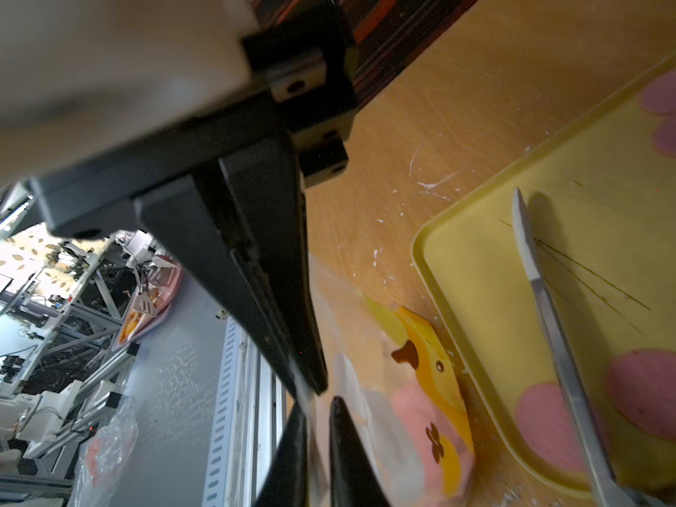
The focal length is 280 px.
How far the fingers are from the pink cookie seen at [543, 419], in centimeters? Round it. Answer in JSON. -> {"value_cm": 17}
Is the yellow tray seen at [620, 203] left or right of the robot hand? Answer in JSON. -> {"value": "right"}
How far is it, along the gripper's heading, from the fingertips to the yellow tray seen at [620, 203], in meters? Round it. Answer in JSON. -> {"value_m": 0.14}
